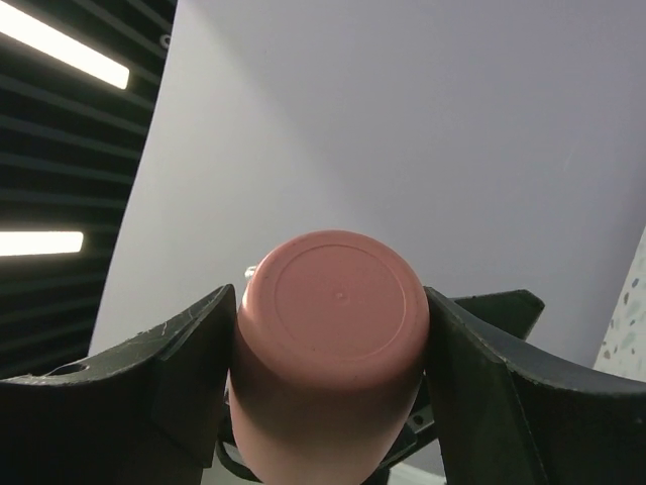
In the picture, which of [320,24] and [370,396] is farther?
[320,24]

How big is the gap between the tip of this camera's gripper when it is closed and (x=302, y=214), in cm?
60.1

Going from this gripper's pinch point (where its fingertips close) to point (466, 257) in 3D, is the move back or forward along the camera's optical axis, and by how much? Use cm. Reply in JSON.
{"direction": "forward", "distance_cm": 52.3}

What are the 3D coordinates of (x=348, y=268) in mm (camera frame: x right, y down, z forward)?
(6, 6, 128)

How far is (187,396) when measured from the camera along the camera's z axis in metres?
0.094

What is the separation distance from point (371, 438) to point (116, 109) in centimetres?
242.0

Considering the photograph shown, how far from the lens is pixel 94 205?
218.1 centimetres

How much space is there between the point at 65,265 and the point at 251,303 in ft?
8.138

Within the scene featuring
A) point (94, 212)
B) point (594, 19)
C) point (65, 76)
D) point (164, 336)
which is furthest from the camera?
point (94, 212)

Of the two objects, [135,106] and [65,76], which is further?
[135,106]

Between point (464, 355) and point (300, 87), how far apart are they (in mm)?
727

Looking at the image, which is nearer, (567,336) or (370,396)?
(370,396)

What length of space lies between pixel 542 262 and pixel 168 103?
769 millimetres

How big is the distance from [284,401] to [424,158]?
2.064ft

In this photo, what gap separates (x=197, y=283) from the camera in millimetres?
803

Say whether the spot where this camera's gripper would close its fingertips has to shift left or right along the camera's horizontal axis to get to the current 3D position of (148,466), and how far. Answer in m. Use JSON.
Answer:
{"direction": "left", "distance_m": 0.034}

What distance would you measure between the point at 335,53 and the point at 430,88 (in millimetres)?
186

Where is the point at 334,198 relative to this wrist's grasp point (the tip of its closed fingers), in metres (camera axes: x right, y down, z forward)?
(0.008, -0.109, 0.578)

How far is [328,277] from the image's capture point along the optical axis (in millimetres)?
126

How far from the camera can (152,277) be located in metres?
0.829

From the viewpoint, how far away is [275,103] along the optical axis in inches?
29.55

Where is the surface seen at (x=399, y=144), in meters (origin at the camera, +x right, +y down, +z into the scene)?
(0.119, -0.181, 0.695)

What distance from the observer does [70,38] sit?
176.8cm

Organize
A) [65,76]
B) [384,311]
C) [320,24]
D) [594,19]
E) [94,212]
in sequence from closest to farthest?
[384,311], [594,19], [320,24], [65,76], [94,212]

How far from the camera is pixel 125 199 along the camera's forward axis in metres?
2.350

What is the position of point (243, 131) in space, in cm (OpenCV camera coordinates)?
(-16.9, -22.6, 76.9)

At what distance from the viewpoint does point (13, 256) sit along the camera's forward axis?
1887mm
